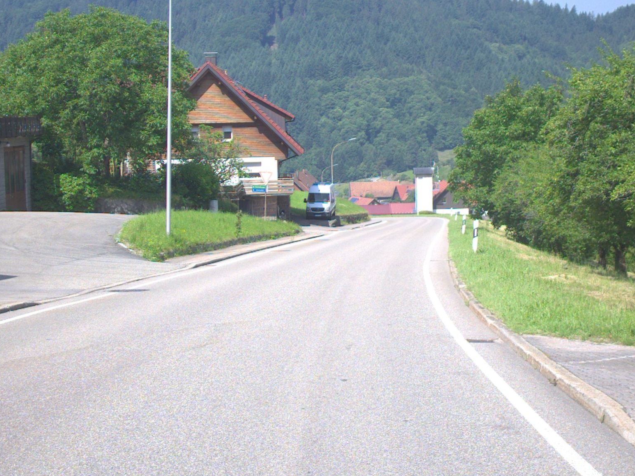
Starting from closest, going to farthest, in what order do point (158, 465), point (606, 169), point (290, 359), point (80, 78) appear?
point (158, 465) → point (290, 359) → point (606, 169) → point (80, 78)

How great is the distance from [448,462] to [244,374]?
467cm

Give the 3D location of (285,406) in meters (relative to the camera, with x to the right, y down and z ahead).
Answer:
(-0.25, 1.33, 11.27)

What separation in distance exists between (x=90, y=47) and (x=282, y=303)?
189 ft

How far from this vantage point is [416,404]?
11517 mm

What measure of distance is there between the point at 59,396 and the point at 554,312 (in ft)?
26.8

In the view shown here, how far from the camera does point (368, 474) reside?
8.44 metres

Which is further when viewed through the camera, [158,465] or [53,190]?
[53,190]

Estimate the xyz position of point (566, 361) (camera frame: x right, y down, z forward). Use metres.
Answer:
(2.49, 1.23, 14.25)

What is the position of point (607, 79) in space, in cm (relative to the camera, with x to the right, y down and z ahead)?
(591, -321, 2906)

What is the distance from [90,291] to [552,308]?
36.0 feet

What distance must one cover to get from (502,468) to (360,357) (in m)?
6.22

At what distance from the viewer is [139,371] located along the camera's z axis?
13.6 m

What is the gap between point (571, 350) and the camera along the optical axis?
50.9 ft

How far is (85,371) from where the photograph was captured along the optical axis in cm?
1346

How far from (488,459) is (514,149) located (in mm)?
71211

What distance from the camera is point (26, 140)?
7588 cm

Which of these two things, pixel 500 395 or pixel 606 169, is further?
pixel 606 169

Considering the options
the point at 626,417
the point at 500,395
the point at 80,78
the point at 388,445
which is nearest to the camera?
the point at 388,445

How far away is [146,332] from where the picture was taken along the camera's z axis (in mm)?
17680

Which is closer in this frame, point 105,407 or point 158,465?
point 158,465

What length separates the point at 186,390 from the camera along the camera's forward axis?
12.1m

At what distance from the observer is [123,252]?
40.8 metres
